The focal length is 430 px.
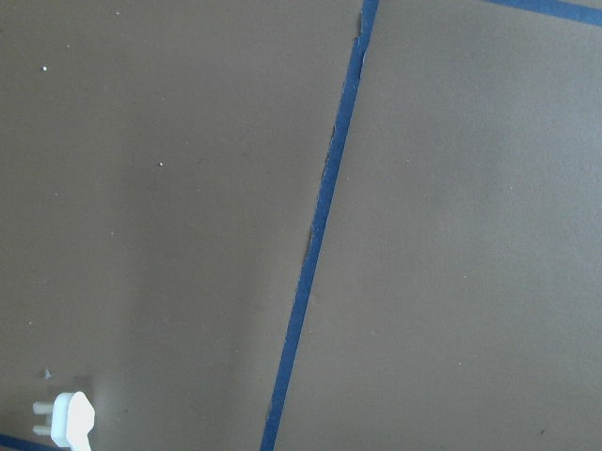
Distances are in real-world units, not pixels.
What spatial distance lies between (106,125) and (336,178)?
168 millimetres

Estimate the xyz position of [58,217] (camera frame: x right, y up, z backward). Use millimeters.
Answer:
(-179, 5, -319)

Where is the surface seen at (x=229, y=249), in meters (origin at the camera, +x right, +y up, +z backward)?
(-0.052, -0.018, -0.315)

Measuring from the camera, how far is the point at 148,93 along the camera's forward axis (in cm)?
30.6

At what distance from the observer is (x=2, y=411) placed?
13.34 inches

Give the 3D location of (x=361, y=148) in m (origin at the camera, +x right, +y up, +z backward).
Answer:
(0.041, 0.052, -0.302)

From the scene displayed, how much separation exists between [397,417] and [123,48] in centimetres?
33.0

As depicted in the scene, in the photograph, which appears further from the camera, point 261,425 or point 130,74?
point 261,425

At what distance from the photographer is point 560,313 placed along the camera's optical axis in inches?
12.08

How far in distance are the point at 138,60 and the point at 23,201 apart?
0.440 feet

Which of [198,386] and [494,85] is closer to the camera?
[494,85]

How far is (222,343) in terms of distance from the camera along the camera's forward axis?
1.061ft

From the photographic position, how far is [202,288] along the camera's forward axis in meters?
0.320

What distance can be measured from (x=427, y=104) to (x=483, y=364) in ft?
0.620

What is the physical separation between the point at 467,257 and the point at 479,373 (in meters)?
0.086

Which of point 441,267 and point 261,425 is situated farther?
point 261,425

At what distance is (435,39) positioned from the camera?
0.955ft

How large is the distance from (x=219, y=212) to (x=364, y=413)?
183 mm

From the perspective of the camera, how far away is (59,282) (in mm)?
325

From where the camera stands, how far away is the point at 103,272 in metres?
0.322

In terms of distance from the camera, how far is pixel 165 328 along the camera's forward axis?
32.5 centimetres
